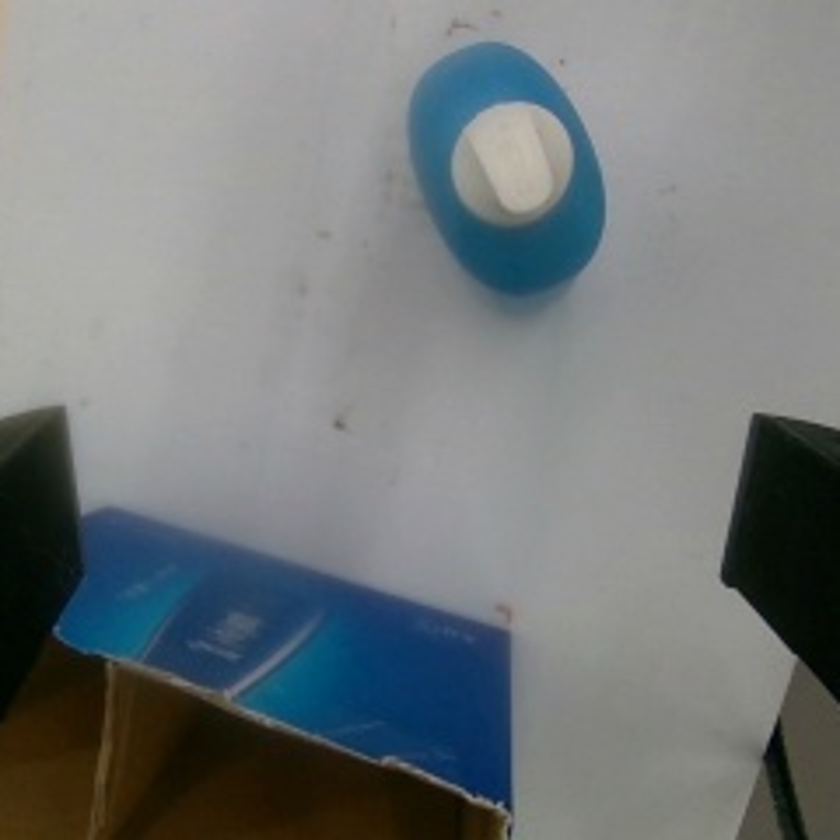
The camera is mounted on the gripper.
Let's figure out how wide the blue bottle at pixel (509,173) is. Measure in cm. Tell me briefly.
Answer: Looks like 4.9 cm.
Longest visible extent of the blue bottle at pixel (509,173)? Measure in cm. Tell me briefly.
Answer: 7.8 cm or so.
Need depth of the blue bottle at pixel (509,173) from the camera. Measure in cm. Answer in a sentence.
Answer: The depth is 20.0 cm.
